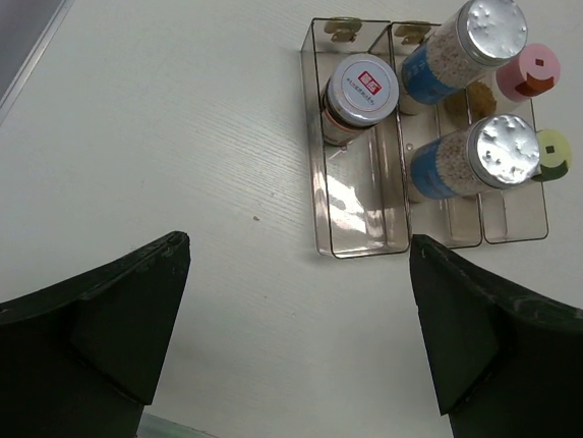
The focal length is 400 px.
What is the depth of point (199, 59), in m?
0.410
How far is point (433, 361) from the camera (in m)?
0.119
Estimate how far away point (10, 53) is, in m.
0.368
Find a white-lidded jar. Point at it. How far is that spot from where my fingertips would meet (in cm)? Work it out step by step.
Where the fingertips would meet: at (297, 242), depth ≈ 14.9 cm
White-lidded jar: at (361, 92), depth ≈ 34.1 cm
Forward = object depth - fingertip depth = 34.1 - 14.9 = 19.2 cm
Right of the fingertips ≈ 4.8 cm
Down from the fingertips ≈ -10.7 cm
Straight-line distance = √(forward² + right² + down²) = √(19.2² + 4.8² + (-10.7)²) = 22.5 cm
